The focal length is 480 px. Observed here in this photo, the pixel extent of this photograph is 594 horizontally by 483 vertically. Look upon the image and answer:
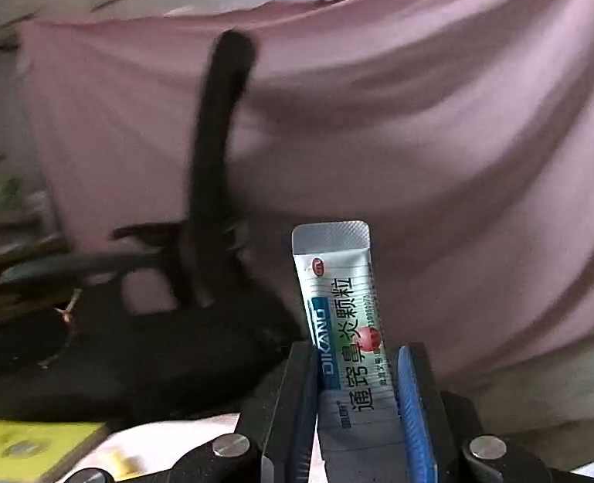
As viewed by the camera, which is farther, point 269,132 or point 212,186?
point 269,132

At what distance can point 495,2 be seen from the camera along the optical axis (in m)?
0.93

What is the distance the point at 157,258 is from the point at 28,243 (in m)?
0.68

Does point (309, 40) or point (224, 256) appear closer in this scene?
point (224, 256)

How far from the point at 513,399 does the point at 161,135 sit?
1.11 metres

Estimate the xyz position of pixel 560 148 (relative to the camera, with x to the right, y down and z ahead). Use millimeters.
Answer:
(595, -212, 949)

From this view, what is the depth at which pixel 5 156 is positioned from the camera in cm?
117.3

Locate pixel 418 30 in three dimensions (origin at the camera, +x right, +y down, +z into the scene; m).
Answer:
(0.265, -0.476, 0.972)

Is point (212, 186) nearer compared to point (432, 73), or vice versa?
point (212, 186)

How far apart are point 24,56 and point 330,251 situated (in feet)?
4.59

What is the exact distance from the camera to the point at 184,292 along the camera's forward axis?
3.721 ft

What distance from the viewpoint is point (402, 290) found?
3.492 feet

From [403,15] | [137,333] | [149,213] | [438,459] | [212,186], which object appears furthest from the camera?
[149,213]

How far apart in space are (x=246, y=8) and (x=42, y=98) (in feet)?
2.04

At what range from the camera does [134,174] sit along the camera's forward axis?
1.14 meters

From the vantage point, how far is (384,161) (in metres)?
1.03

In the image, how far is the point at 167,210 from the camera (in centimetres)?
113.8

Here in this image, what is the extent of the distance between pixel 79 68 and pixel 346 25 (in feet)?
2.39

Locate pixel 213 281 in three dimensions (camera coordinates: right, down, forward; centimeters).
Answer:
(-12.1, 5.8, 68.2)

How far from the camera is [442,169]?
3.287 ft

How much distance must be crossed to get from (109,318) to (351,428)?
0.55 m

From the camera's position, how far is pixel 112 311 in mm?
591

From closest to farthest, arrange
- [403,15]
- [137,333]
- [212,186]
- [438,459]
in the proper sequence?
1. [438,459]
2. [137,333]
3. [212,186]
4. [403,15]
